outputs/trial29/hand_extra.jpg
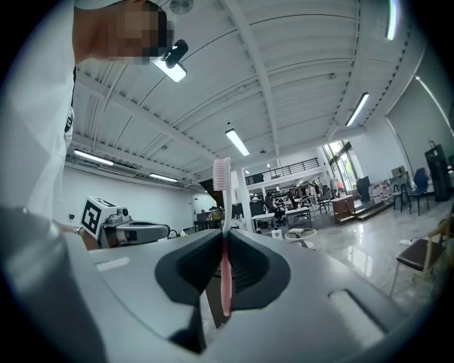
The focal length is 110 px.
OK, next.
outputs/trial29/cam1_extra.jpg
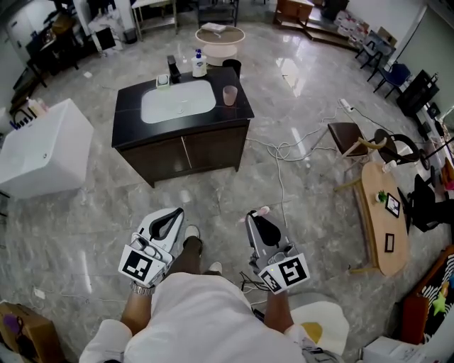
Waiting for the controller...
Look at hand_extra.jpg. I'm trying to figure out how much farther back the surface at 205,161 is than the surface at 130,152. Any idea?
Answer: The difference in camera distance, the surface at 205,161 minus the surface at 130,152, is 1.40 metres.
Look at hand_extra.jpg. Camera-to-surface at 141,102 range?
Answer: The surface at 141,102 appears at a camera distance of 1.29 metres.
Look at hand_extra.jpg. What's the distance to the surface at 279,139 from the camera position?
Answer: The distance from the camera to the surface at 279,139 is 2.99 metres.
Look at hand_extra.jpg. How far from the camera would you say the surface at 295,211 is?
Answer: The camera is separated from the surface at 295,211 by 2.81 metres.
